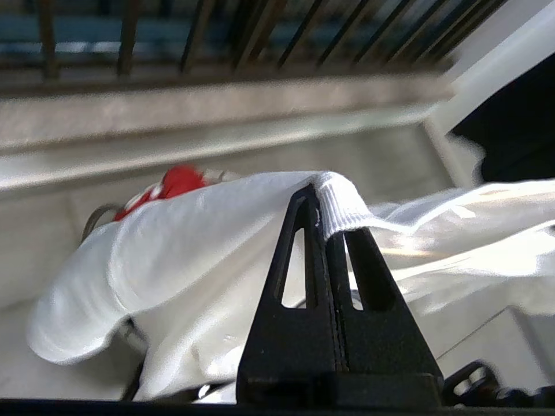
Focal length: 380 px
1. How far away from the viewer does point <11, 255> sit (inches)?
approx. 34.3 in
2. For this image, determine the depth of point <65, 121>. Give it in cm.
approx. 78.1 cm
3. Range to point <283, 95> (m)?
approx. 1.038 m
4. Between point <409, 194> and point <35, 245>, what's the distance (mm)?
approx. 1236 mm
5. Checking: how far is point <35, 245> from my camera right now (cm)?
approx. 90.0 cm
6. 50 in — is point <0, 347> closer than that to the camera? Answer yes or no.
yes
